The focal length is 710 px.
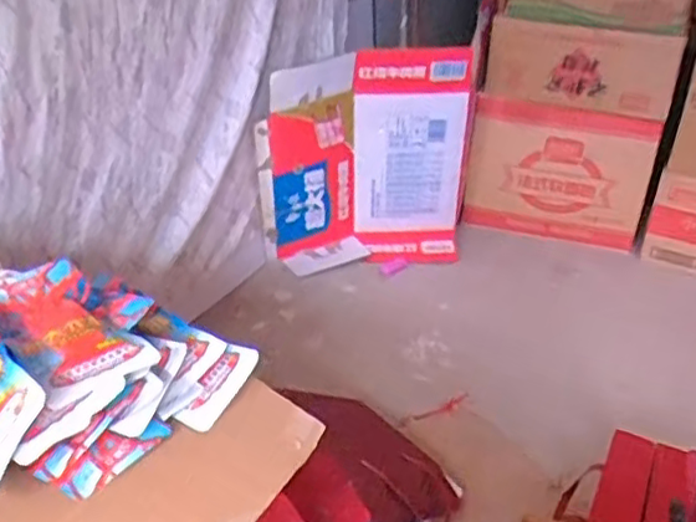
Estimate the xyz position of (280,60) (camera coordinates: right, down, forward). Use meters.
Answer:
(-0.151, -0.447, 1.585)

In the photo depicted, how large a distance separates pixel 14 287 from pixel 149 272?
70.3 cm

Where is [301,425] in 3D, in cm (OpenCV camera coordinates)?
(-4.4, 15.6, 67.5)

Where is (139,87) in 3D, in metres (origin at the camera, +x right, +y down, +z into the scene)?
(-0.360, -0.300, 1.233)

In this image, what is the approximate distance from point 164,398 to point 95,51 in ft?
2.303

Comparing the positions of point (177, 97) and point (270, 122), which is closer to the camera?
point (177, 97)

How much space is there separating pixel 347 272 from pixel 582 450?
25.87 inches

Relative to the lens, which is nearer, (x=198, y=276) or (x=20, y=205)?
(x=20, y=205)

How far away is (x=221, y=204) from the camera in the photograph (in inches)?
60.80

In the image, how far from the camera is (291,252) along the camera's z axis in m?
1.805

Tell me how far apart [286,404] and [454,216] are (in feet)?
4.082

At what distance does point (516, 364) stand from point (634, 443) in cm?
57.4

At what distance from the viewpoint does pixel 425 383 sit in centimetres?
146.8

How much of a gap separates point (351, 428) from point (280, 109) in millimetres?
759

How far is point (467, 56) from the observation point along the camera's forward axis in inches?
59.15

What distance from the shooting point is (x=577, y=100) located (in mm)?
1638

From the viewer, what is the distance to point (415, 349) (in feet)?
5.072

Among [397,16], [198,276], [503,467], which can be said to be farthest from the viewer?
[397,16]

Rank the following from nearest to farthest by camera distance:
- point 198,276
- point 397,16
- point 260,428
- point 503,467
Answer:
point 260,428 → point 503,467 → point 198,276 → point 397,16

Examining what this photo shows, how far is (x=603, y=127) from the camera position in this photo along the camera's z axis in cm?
169.3

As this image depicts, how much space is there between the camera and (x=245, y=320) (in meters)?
1.601

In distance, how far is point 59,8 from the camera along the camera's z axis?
40.74 inches

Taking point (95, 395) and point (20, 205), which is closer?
point (95, 395)
